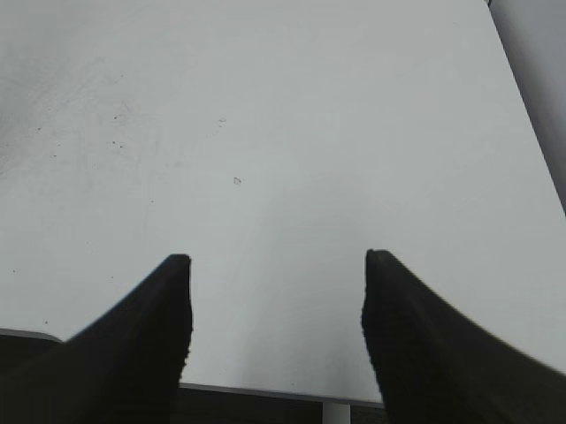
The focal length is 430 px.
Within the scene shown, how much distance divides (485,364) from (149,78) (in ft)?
1.60

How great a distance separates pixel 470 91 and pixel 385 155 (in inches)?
6.14

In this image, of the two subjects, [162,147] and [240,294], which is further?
[162,147]

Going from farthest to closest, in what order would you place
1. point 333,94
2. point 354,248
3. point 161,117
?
point 333,94 > point 161,117 > point 354,248

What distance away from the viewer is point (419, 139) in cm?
46.1

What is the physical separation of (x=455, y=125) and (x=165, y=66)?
333mm

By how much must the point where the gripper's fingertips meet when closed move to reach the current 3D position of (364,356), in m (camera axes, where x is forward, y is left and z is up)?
(0.203, -0.060, -0.094)

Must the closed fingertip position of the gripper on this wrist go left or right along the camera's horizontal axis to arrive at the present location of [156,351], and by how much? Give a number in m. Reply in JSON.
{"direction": "left", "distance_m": 0.025}

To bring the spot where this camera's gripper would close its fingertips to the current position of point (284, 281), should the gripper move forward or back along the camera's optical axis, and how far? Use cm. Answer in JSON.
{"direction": "forward", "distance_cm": 23.4}

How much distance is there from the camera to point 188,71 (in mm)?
504

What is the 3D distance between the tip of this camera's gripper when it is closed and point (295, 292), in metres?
0.23

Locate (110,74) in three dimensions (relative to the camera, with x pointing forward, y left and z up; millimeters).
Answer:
(492, 196, 137)

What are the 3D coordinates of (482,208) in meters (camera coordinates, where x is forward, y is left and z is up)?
(0.412, -0.186, -0.011)

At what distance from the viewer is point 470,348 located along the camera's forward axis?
7.4 cm

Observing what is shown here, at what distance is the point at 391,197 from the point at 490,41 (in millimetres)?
310

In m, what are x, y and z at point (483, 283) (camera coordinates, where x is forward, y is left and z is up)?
(0.365, -0.166, -0.073)

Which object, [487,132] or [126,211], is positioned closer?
[126,211]

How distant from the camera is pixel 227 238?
0.38m

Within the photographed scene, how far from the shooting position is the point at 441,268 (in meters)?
0.37

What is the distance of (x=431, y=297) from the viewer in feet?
0.30

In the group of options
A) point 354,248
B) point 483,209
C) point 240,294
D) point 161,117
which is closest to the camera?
point 240,294

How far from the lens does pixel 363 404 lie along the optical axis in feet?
1.01

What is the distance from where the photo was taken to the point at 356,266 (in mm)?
368

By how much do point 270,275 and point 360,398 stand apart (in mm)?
113

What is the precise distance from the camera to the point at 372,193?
1.359 ft

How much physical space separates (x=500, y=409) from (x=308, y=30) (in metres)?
0.56

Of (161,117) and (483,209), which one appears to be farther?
(161,117)
